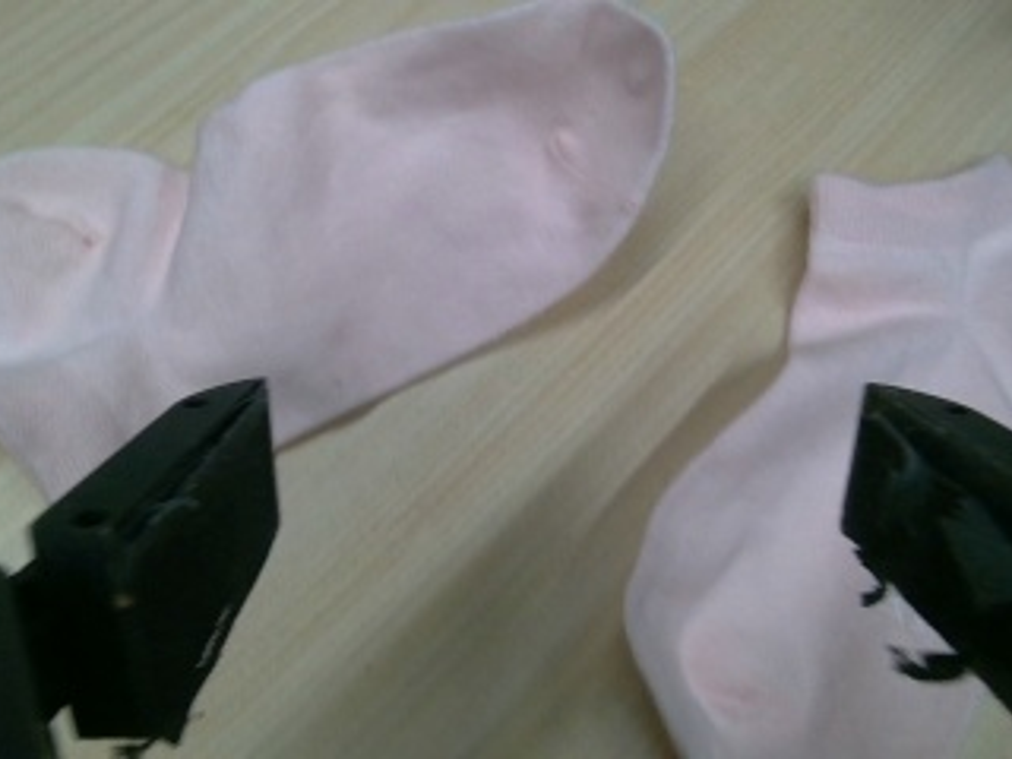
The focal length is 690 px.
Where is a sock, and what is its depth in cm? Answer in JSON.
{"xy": [412, 194], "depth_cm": 17.9}
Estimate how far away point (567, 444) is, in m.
0.163
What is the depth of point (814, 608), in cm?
15.5
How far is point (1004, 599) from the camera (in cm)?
6.9
